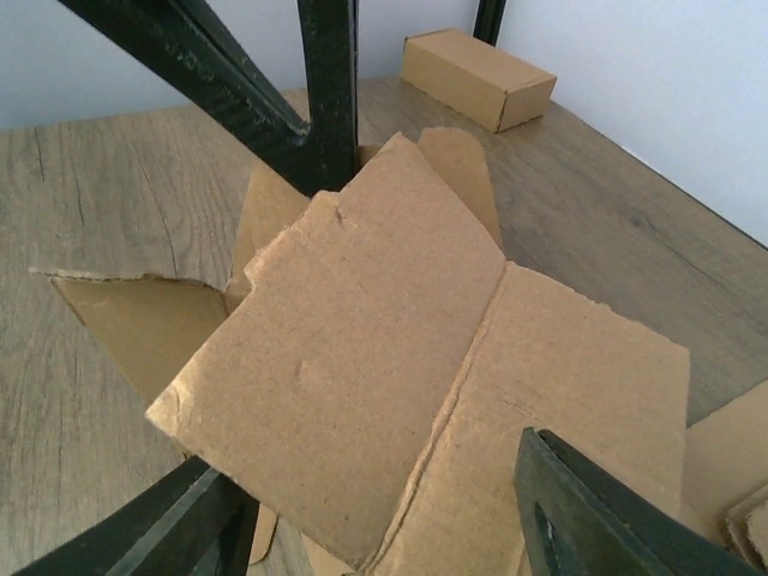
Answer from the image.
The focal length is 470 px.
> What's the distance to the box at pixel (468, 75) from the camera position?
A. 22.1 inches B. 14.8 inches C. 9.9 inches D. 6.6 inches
A
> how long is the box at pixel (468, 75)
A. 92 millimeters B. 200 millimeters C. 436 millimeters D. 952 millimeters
B
